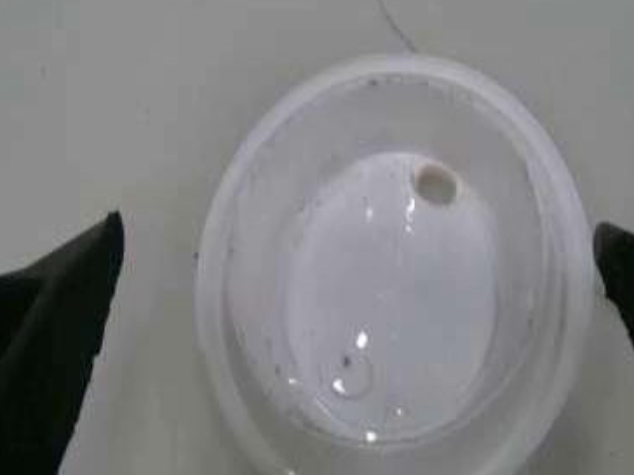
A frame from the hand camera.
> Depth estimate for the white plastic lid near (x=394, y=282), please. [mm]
About 155 mm
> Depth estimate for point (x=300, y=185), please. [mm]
About 171 mm
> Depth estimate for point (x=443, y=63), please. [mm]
About 179 mm
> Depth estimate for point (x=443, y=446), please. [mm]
About 137 mm
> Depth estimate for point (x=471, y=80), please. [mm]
About 175 mm
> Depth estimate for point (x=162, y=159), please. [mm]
About 184 mm
